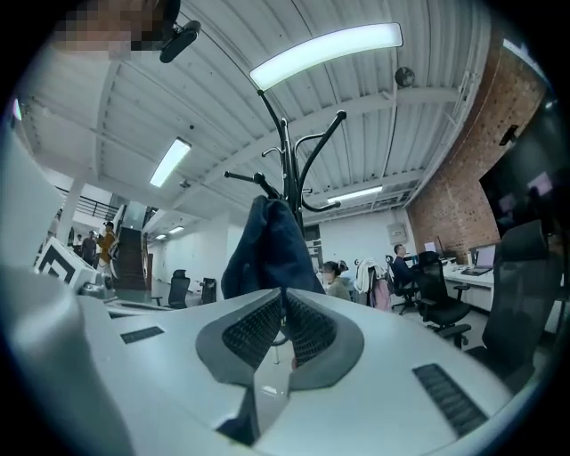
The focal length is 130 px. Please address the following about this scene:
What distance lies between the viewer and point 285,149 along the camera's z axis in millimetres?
380

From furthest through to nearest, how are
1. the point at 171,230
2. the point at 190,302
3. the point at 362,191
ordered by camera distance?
the point at 171,230
the point at 190,302
the point at 362,191

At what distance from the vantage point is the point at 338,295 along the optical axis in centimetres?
135.8

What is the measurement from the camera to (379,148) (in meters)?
1.833

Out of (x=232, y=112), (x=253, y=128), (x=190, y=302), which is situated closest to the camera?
(x=232, y=112)

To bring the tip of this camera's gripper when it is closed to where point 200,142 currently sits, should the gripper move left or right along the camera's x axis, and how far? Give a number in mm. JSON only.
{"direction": "left", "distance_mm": 1226}

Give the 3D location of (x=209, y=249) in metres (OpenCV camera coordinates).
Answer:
(-2.292, 0.751, 3.764)

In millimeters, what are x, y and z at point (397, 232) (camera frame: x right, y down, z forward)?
(3495, 236, 3438)

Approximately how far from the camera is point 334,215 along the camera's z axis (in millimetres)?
4249

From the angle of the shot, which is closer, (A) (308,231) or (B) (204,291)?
(B) (204,291)

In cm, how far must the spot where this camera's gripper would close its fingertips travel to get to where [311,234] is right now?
469.5

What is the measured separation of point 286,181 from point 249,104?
159.8 centimetres

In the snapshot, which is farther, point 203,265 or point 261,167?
point 203,265

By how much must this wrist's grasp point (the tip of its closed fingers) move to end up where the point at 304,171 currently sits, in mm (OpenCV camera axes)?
(54, -184, 205)

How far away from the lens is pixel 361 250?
3852 millimetres

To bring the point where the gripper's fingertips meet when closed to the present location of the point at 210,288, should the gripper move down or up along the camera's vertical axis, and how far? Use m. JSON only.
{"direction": "down", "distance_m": 1.683}

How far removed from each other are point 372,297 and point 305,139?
1.686 metres

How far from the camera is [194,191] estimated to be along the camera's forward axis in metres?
2.424

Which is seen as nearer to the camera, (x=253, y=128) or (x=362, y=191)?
(x=253, y=128)

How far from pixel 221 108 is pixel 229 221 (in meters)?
2.908

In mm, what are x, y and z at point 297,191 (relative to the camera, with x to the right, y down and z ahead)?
(31, -87, 333)

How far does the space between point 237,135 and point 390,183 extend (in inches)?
126.27

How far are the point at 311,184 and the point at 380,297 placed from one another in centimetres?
249.1

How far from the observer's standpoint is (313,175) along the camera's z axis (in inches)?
102.51

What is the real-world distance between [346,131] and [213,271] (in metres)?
4.409

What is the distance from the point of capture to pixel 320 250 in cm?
441.5

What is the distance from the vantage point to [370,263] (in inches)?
54.26
